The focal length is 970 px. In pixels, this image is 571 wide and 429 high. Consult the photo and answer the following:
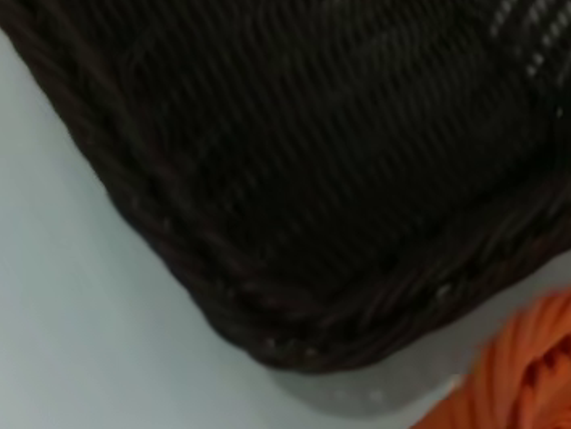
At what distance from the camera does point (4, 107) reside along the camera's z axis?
0.353 m

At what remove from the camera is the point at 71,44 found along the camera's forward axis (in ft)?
0.865

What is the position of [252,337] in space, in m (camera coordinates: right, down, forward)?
(-0.008, 0.030, 0.238)

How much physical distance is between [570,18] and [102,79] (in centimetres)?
18.9

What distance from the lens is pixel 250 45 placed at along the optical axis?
14.79 inches

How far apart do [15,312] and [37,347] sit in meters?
0.014

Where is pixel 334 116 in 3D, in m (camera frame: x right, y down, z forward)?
(0.019, -0.037, 0.370)

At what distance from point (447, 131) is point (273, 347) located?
6.51 inches

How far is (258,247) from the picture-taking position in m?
0.345

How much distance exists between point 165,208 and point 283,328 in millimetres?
44

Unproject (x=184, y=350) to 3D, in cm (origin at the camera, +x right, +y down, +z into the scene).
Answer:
(-3.4, 4.6, 33.0)

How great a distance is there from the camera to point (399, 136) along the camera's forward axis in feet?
1.220

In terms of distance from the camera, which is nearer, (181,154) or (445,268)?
(445,268)

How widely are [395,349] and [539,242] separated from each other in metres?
0.052

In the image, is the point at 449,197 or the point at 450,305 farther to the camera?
the point at 449,197

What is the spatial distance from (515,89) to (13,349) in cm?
21.3

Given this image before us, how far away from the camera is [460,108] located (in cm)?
38.1

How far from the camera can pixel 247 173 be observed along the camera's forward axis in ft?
1.165

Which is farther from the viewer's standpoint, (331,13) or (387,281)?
(331,13)

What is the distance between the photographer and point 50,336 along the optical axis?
0.325 m

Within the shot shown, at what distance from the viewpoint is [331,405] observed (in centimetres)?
33.2
